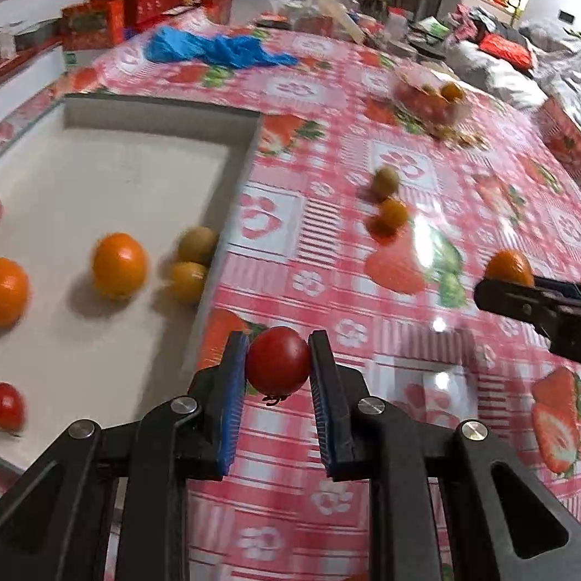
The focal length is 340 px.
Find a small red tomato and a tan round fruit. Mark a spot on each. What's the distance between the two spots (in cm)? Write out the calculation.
Small red tomato: pixel (280, 358), depth: about 10.5 cm
Tan round fruit: pixel (197, 246), depth: about 18.7 cm
Gap in the image plane: about 5.9 cm
Depth gap = 18.7 - 10.5 = 8.2 cm
Total distance = sqrt(gap in the image plane^2 + depth gap^2) = sqrt(5.9^2 + 8.2^2) = 10.1 cm
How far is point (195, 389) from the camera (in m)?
0.085
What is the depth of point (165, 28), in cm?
42.3
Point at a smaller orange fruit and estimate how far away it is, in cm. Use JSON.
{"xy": [509, 266], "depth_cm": 15.5}
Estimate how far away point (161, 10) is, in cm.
173.4
